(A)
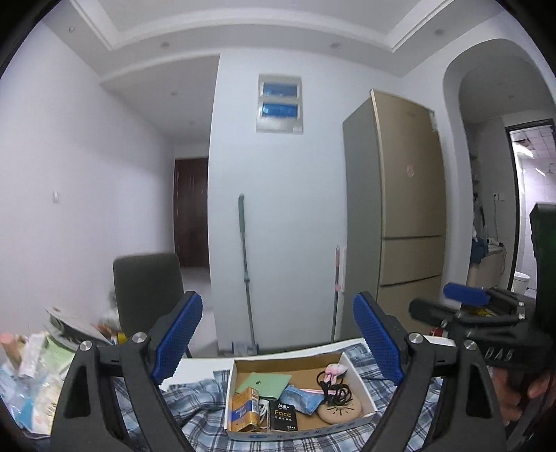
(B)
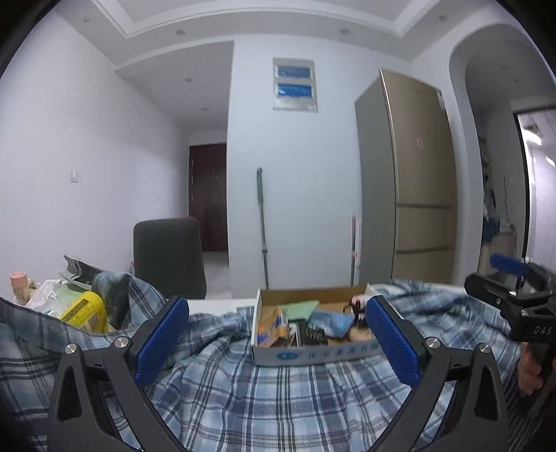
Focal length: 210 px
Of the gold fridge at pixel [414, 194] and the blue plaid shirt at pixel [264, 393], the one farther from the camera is the gold fridge.
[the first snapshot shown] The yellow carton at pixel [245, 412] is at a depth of 0.25 m.
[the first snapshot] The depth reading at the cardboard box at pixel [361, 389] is 0.29 m.
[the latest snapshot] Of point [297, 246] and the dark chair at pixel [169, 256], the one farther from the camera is point [297, 246].
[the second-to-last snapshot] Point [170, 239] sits 3.74 m from the camera.
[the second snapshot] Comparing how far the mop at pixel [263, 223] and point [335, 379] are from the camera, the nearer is point [335, 379].
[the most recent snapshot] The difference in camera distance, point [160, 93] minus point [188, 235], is 1.02 m.
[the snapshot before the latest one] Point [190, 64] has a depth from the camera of 1.37 m.
